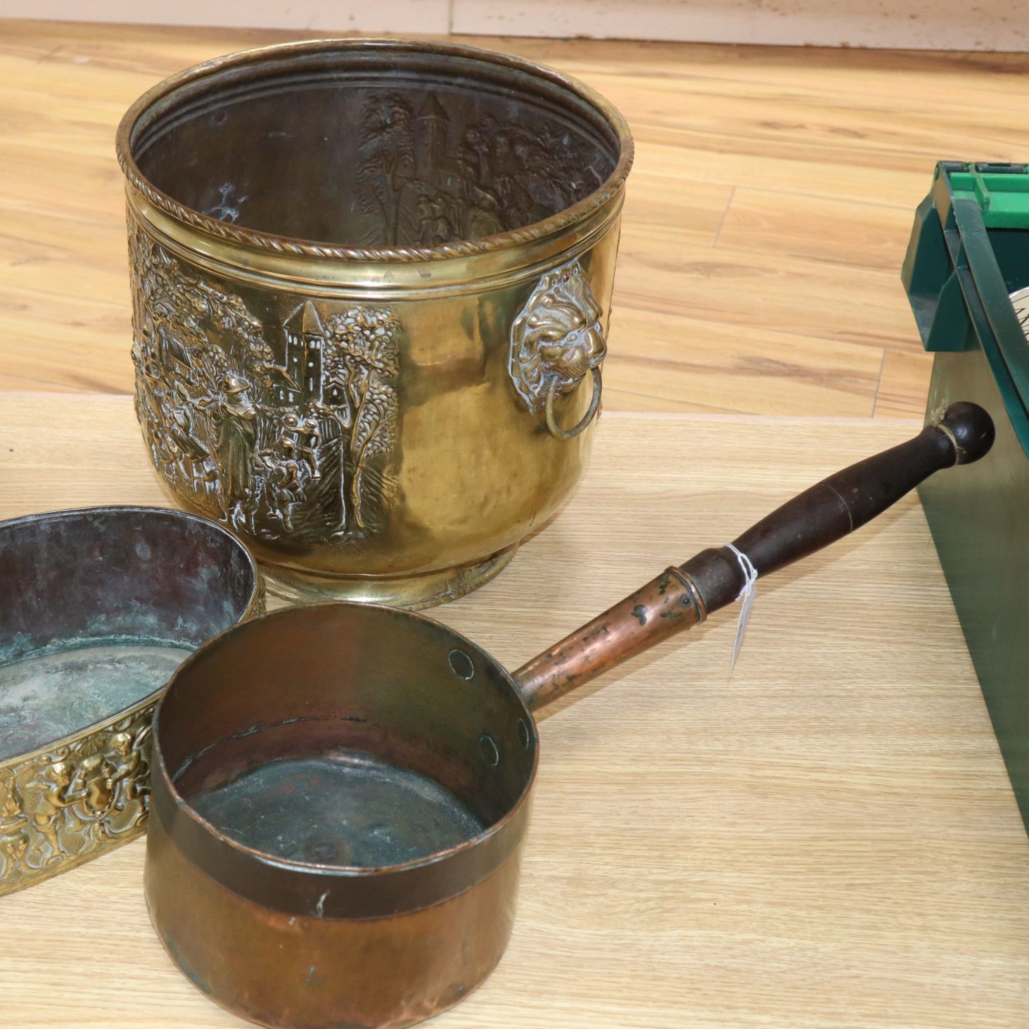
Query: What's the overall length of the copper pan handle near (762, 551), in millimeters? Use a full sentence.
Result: The length of the copper pan handle near (762, 551) is about 271 mm.
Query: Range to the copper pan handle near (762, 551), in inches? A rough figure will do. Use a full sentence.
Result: From the viewpoint of this photo, the copper pan handle near (762, 551) is 47 in away.
